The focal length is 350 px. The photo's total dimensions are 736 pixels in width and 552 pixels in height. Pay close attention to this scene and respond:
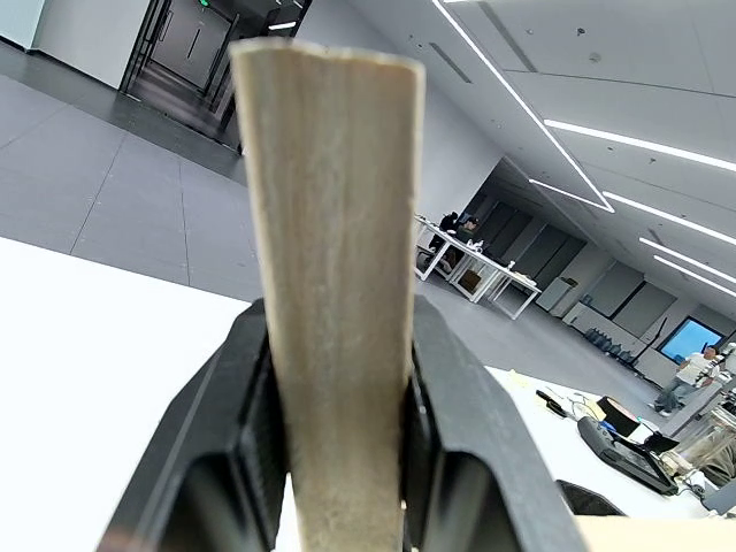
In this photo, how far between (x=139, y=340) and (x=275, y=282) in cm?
31.3

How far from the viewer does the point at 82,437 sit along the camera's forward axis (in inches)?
8.58

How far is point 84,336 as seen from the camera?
0.916 ft

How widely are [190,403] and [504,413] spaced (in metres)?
0.051

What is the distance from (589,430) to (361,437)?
90.1cm

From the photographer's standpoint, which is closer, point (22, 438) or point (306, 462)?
point (306, 462)

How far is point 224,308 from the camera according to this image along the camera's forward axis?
418mm

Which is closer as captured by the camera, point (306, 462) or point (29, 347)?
point (306, 462)

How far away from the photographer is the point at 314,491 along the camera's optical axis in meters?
0.071

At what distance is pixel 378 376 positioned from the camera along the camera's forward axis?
0.197ft

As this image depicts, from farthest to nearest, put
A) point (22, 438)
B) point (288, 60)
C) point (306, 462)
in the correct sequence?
point (22, 438)
point (306, 462)
point (288, 60)

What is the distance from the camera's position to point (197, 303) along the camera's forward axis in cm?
39.8

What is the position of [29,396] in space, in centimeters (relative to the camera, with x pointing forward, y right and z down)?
(22.0, -21.3, 6.9)

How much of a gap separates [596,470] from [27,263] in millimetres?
884

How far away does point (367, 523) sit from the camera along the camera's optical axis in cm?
7.4

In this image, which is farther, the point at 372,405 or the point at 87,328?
the point at 87,328

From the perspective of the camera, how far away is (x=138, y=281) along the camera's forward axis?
0.374 meters

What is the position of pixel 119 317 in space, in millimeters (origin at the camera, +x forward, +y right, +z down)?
(316, -220, 27)

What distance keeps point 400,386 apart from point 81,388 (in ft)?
0.915

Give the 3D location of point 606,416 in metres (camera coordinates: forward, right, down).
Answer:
(0.924, 0.648, 0.342)

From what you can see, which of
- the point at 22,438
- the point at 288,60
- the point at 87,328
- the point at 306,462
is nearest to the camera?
the point at 288,60

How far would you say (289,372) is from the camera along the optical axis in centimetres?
6.0
